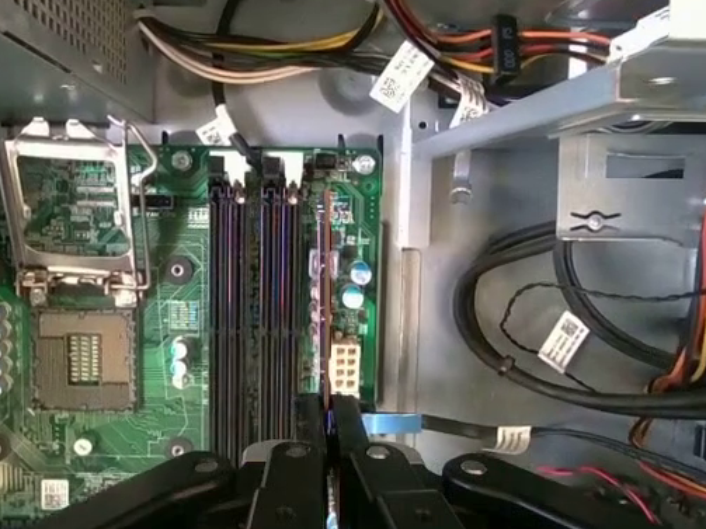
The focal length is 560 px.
1. Where in the image do you see the processor socket, and how far from the camera (in cm)?
(86,358), 22.3 centimeters
